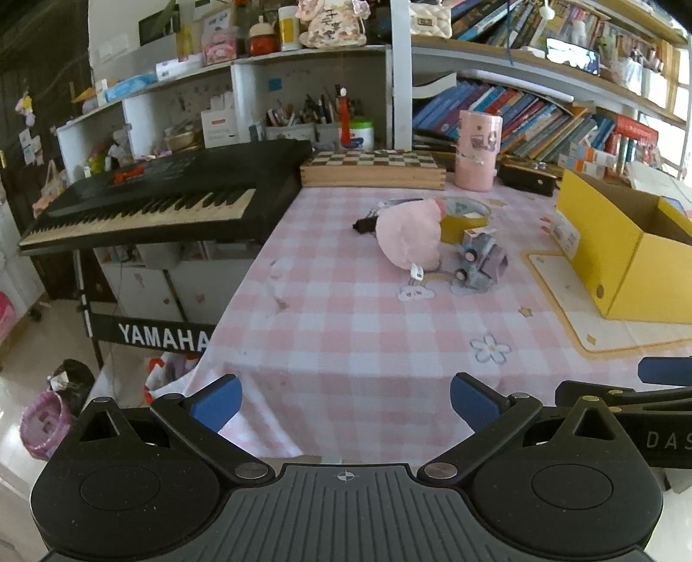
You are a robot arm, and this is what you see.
Prompt: So how much further back is the spot at column 231, row 179 than the spot at column 616, row 274, then, in centimetres? Number only.
Response: 33.4

Prompt: What's the straight distance from the spot at column 98, row 140 over to the spot at column 237, row 463, in centimetres? Number only.
Response: 144.9

Prompt: between the spot at column 566, row 329 and the spot at column 98, row 140 which is further from camera
Response: spot at column 98, row 140

